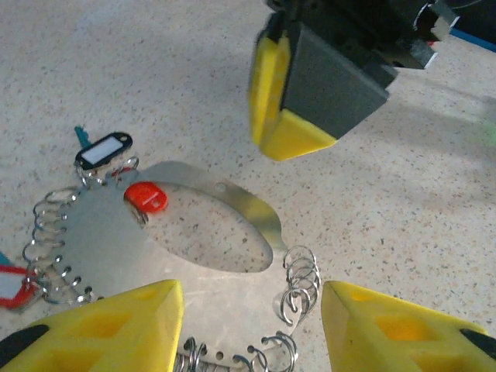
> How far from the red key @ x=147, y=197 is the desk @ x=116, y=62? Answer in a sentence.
They're about 7.2 in apart.
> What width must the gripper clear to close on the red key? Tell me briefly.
1.2 in
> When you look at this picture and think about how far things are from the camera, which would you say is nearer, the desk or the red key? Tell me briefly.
the red key
